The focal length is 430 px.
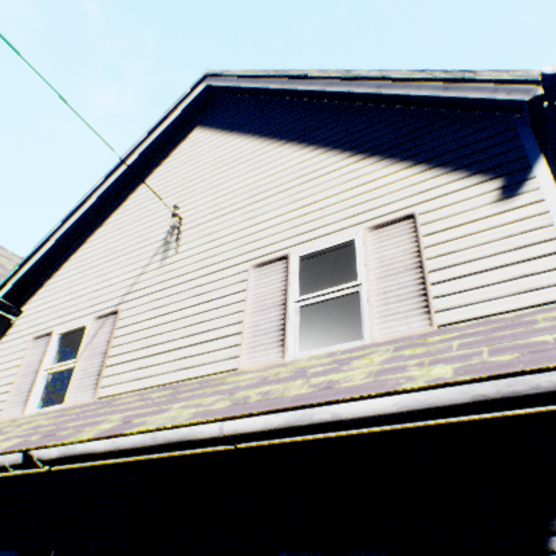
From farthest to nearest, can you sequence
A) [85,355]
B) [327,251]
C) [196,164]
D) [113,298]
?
[196,164] > [113,298] > [85,355] > [327,251]

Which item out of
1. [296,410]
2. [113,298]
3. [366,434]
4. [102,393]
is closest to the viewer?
[366,434]

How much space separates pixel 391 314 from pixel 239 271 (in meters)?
2.53

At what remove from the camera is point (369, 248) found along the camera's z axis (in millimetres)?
5151

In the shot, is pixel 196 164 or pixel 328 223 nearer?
pixel 328 223

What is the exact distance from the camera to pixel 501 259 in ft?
13.7

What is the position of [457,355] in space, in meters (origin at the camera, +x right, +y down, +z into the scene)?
(1.34, 0.58, 3.09)

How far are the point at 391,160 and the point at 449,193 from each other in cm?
110

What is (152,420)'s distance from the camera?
4104mm

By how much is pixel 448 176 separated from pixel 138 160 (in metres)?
6.58

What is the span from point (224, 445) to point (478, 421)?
185 centimetres

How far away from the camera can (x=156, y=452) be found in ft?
11.6

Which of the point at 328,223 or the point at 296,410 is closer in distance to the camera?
the point at 296,410

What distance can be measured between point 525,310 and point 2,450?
5692 millimetres

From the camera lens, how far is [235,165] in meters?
7.80

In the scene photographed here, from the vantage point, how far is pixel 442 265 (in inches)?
178

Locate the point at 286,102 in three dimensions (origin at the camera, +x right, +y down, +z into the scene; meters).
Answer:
(0.17, -3.19, 8.00)

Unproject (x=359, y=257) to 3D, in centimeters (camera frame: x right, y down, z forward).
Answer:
(100, -24, 517)

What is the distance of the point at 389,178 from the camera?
5.60 m

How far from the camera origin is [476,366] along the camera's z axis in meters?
2.74

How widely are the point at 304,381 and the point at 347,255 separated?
3.48 m

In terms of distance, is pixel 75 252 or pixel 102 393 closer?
pixel 102 393

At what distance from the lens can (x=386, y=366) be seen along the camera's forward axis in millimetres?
3408
